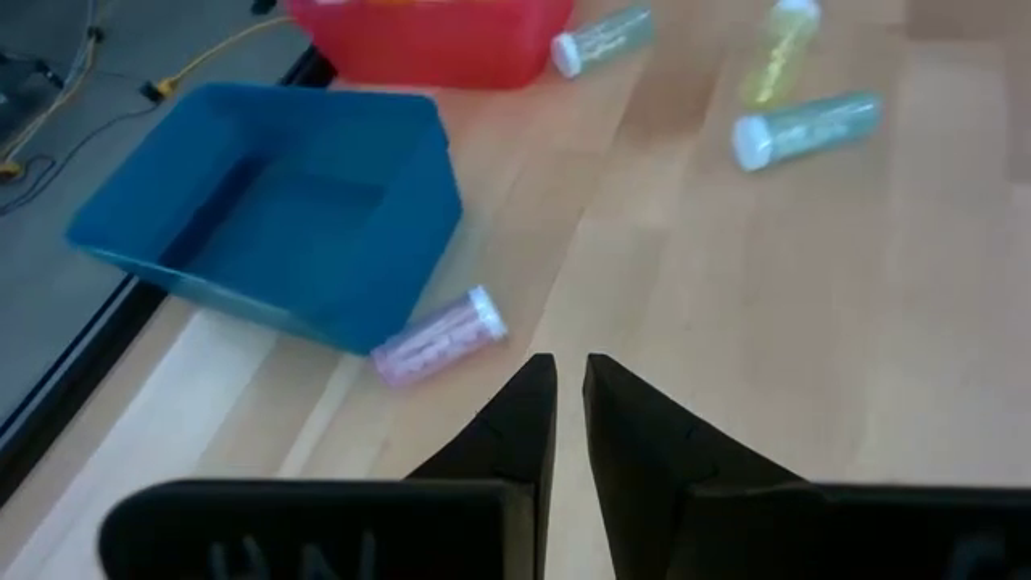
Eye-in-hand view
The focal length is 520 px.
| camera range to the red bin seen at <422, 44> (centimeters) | 34.2 |
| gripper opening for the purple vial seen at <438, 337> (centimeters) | 2.5 |
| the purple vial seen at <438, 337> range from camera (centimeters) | 24.1 |
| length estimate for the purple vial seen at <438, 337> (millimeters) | 63 |
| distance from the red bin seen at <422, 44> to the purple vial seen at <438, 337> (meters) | 0.212 |
